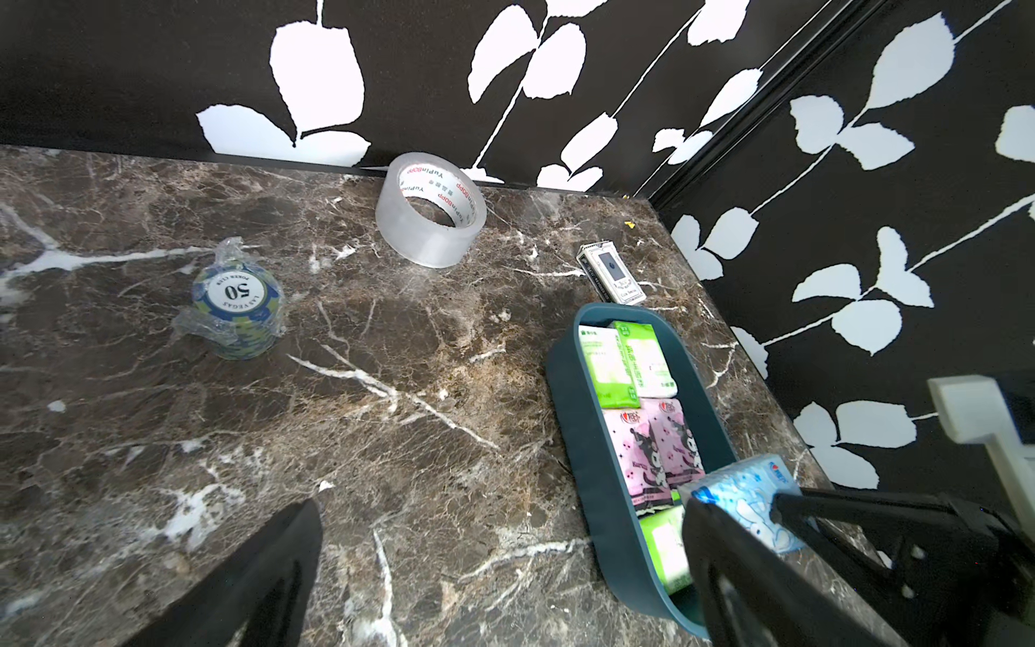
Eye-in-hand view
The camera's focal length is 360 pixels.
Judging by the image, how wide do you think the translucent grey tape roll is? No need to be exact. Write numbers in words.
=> Ninety millimetres.
